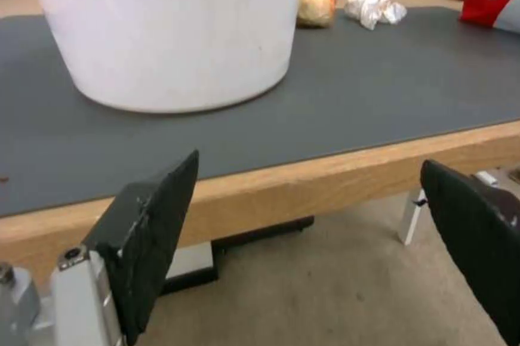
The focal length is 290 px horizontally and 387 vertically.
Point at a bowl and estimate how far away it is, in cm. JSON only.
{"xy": [172, 25], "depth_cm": 17.2}
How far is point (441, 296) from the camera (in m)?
1.060
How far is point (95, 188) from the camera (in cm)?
14.6
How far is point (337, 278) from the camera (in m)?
1.110
